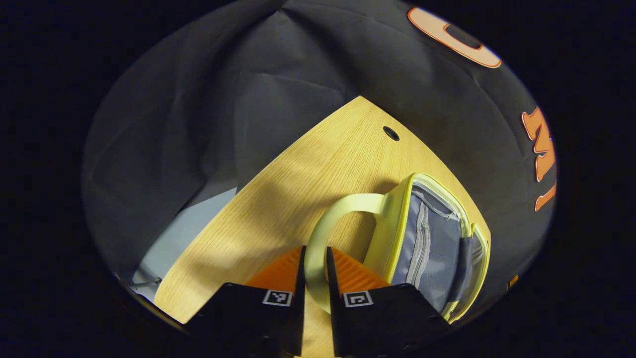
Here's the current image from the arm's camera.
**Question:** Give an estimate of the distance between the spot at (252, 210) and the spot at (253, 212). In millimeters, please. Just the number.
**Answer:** 3

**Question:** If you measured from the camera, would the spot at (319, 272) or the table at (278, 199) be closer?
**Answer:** spot at (319, 272)

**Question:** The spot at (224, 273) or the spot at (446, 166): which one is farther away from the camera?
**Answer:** spot at (446, 166)

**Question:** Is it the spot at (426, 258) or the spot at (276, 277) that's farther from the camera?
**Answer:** spot at (426, 258)

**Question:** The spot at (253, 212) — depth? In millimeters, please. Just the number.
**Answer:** 159

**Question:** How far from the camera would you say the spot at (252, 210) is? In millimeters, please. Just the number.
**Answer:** 160

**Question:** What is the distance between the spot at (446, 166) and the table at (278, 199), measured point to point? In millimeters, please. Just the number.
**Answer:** 612

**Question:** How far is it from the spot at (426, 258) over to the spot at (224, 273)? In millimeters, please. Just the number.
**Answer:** 266

